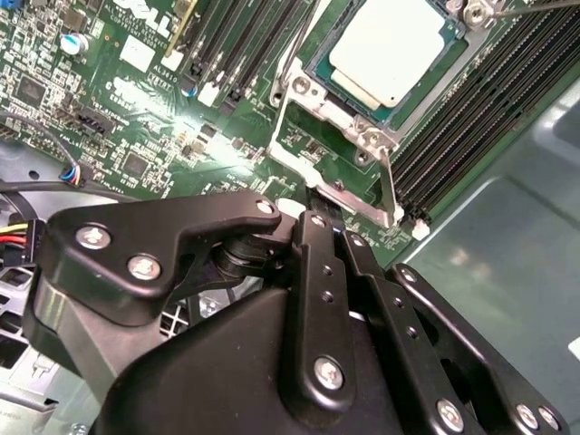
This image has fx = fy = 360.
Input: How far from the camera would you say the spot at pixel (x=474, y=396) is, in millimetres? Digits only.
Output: 94
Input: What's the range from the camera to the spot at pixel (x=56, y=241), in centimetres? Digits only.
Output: 6.7
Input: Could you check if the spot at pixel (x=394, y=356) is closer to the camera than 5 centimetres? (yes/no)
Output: No
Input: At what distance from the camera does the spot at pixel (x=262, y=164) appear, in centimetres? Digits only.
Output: 19.8
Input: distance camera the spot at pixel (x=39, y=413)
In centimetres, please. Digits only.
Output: 17.0
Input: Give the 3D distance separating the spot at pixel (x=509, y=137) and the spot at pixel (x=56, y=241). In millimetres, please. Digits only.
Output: 213
